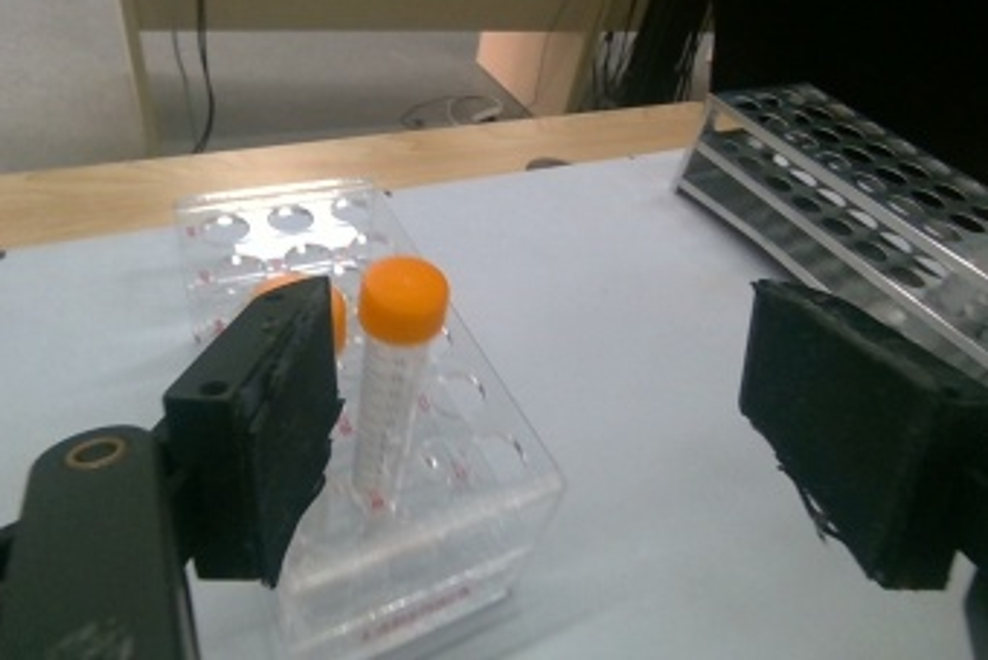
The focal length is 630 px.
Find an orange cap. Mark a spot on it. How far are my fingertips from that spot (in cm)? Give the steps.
Where the fingertips would meet: pixel (533, 347), depth ≈ 11.2 cm
Orange cap: pixel (405, 289), depth ≈ 14.5 cm
Ahead = object depth − fingertip depth = 14.5 − 11.2 = 3.3 cm
Right of the fingertips ≈ -2.6 cm
Down from the fingertips ≈ -1.1 cm
Total distance = √(ahead² + right² + down²) = √(3.3² + (-2.6)² + (-1.1)²) = 4.3 cm
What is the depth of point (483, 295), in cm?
33.2
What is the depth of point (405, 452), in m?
0.173
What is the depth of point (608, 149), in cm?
51.9
